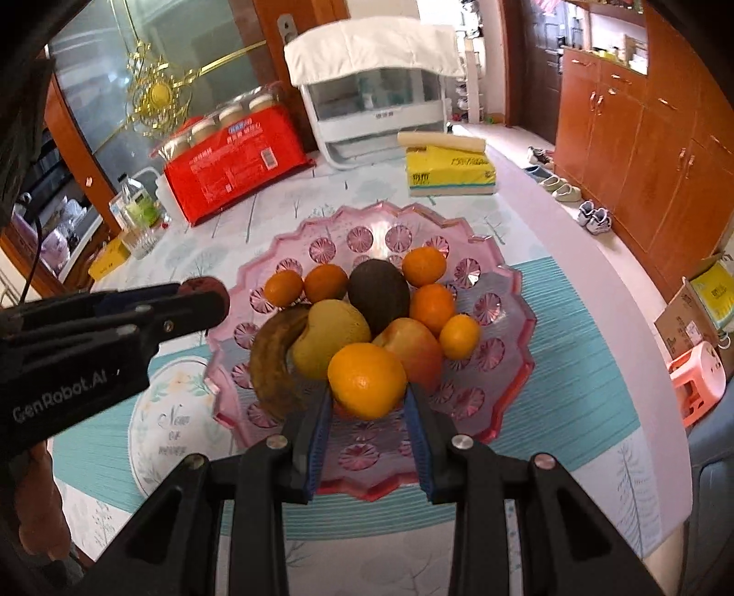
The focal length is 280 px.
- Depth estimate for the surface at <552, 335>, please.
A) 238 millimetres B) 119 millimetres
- A
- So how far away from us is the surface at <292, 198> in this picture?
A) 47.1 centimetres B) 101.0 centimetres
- A
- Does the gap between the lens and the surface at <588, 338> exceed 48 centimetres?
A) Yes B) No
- B
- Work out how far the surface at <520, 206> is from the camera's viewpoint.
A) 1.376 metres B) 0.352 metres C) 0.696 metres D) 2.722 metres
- B
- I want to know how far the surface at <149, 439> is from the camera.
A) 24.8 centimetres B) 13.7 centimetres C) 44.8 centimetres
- A
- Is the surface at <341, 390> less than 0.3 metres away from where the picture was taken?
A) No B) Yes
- B
